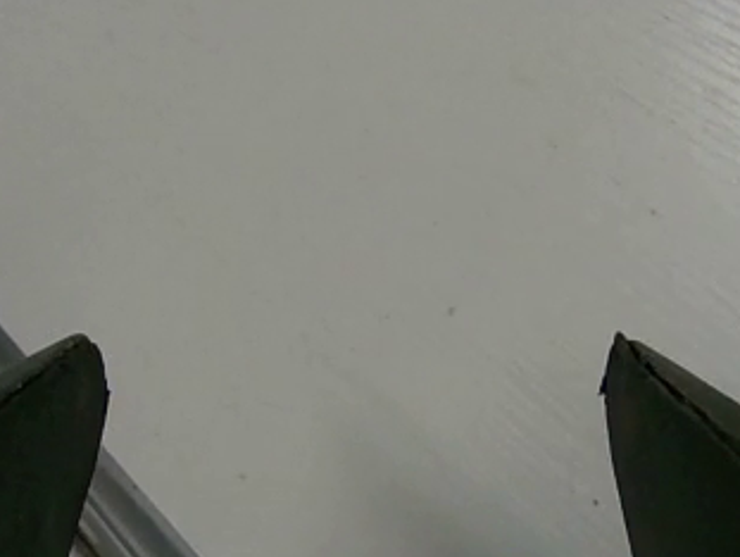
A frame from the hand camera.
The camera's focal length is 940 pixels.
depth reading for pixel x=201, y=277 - 0.360 m
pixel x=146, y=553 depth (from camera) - 0.365 m
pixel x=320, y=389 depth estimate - 0.329 m
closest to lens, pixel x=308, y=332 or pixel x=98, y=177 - Pixel x=308, y=332
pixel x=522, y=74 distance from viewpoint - 0.300 m
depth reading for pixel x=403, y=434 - 0.312 m
